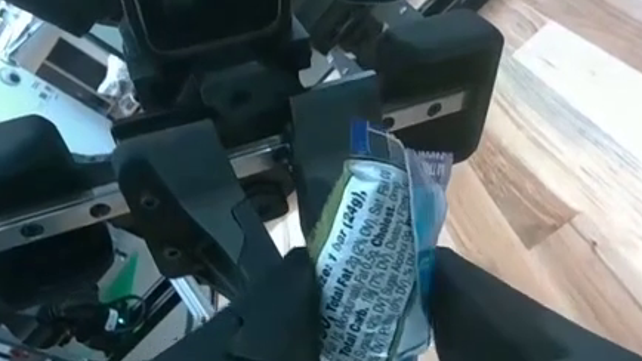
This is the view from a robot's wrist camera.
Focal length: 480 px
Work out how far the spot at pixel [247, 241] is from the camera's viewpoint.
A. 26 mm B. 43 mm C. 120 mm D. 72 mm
C
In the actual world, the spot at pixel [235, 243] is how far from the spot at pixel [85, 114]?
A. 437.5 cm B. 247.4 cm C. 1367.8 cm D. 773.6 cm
A
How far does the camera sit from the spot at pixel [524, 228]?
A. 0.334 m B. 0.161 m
A
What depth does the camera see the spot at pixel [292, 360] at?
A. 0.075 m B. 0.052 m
A
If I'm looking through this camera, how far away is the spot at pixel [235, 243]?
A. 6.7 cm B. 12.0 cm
B
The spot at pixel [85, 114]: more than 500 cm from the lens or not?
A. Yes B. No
B
